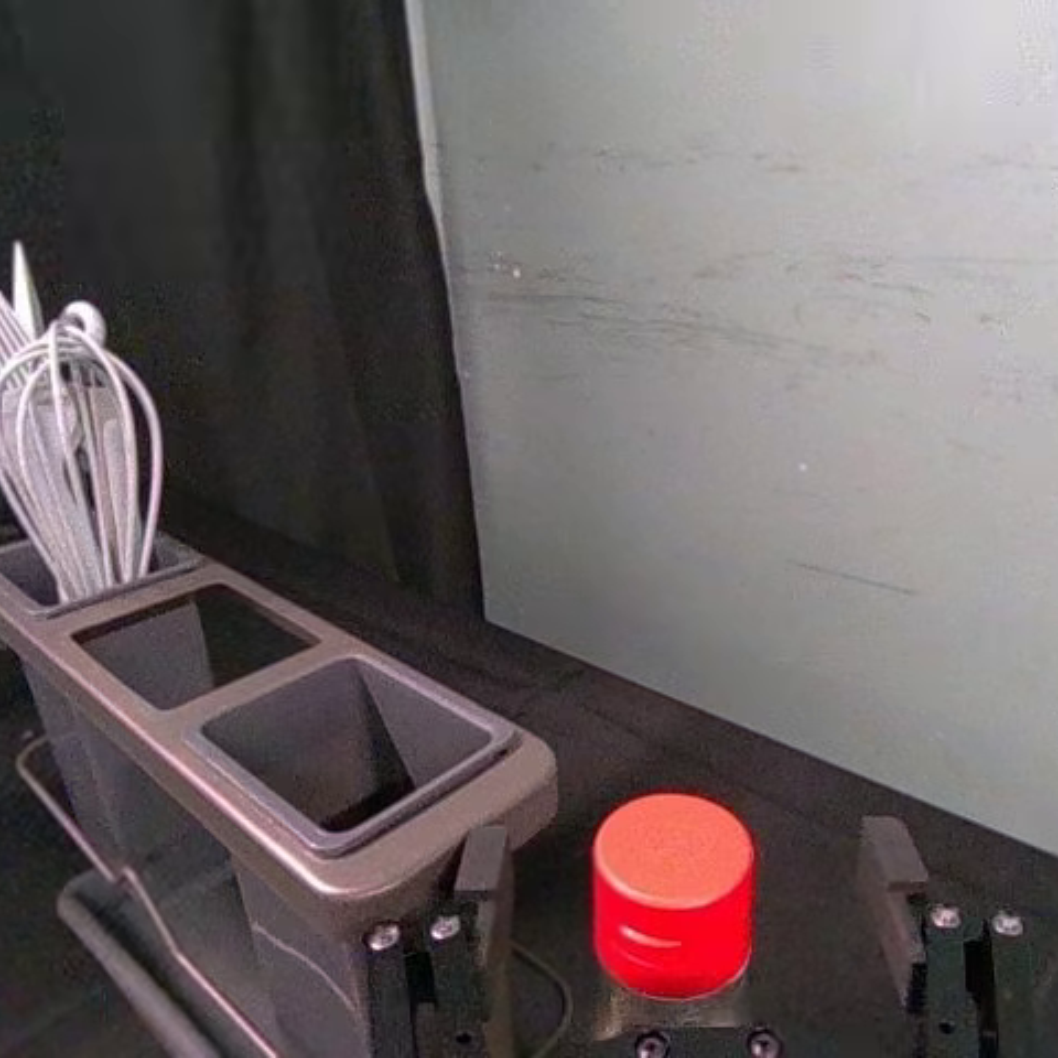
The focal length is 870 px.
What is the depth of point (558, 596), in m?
0.989
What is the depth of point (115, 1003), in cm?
31.9
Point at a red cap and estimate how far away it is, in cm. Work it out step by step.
Location: (675, 858)
Endpoints: (594, 895), (752, 895)
Span in pixels = 752 - 594 = 158 px
True span ≈ 2.8 cm
Depth = focal length · true span / span in pixels = 870 · 2.8 / 158 = 15.4 cm
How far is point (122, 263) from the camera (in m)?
0.766
